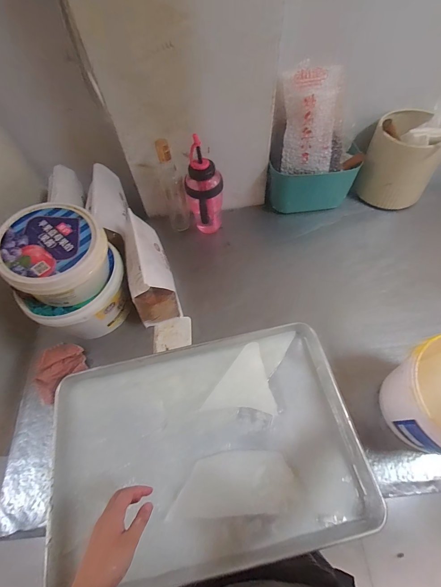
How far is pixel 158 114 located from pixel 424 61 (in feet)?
2.277

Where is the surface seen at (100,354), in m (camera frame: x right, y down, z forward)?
(-0.292, 0.147, 0.705)

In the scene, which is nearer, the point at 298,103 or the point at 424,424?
the point at 424,424

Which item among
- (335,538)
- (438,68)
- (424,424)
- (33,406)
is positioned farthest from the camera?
(438,68)

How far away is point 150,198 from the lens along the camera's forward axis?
2.842ft

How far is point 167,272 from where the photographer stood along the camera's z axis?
2.170ft

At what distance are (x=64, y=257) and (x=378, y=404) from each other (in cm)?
71.5

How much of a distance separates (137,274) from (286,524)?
56.1 centimetres

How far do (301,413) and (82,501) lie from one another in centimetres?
46.0

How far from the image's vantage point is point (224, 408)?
628 mm

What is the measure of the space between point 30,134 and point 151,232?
517 millimetres

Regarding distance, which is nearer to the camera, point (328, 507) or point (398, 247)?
point (328, 507)

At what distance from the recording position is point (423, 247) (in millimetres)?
781

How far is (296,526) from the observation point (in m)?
0.531

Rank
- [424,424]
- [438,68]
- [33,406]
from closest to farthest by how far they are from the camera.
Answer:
[424,424] < [33,406] < [438,68]

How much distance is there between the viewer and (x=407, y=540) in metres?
1.012

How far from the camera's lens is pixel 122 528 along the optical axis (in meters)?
0.402

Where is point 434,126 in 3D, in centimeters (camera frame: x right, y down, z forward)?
(52.4, -41.0, 71.1)

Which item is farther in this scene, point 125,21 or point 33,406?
point 33,406

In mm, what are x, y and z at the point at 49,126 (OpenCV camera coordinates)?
(-526, -515, 893)

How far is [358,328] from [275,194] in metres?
0.438

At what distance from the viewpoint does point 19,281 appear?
0.542 m

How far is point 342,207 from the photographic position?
893 mm
